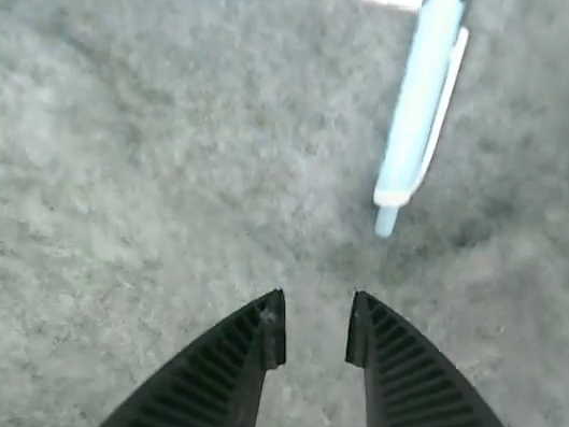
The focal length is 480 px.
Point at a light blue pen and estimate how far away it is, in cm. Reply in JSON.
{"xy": [441, 38], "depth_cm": 13.3}
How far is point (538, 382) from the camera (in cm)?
17.3
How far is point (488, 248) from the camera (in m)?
0.155
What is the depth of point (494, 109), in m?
0.141
